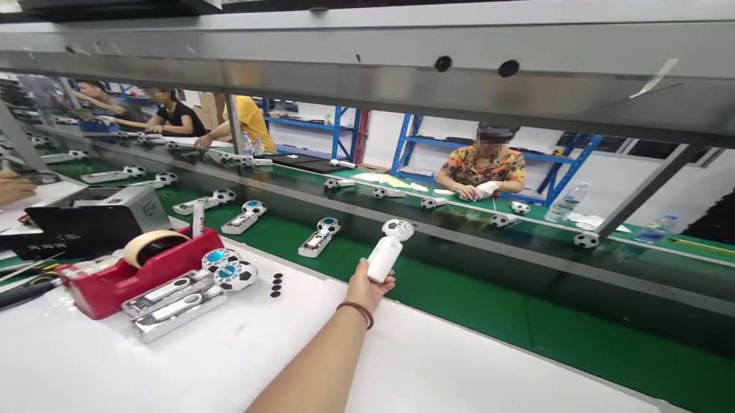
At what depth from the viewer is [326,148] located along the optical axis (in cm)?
400.2

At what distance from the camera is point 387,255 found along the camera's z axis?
0.416 meters

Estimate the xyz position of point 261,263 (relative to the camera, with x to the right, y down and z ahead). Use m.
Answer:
(-0.226, 0.162, 0.475)

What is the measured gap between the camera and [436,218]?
4.529 ft

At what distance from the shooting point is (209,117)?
17.251 feet

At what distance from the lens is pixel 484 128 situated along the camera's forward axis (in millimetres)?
1101

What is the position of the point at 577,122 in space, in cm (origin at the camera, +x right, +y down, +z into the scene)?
(69.8, -36.8, 77.6)

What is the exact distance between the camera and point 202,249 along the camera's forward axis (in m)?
0.433

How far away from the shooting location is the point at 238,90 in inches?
51.11

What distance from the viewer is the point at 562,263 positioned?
64.2cm

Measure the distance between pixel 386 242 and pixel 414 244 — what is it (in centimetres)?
107.4

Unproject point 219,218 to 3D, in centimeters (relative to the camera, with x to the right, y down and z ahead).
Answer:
(-48.4, 5.4, 74.8)

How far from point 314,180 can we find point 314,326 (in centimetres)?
121.9

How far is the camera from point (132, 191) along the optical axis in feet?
1.573
